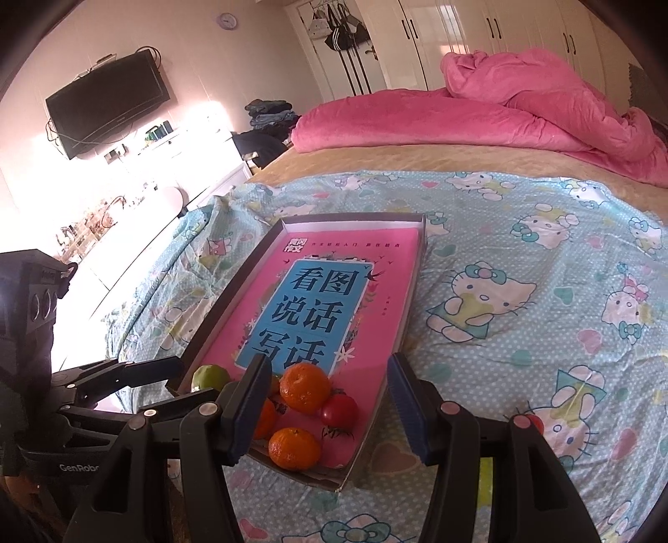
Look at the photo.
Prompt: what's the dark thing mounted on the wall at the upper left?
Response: it's a flat-screen tv.

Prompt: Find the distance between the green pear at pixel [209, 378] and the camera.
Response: 21 centimeters.

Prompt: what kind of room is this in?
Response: a bedroom

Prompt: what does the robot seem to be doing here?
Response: it seems to be sorting fruit and veg into or out of a shallow box on the bed.

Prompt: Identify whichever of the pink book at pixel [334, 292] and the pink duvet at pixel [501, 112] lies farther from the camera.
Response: The pink duvet.

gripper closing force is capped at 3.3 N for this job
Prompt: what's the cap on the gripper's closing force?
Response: 3.3 N

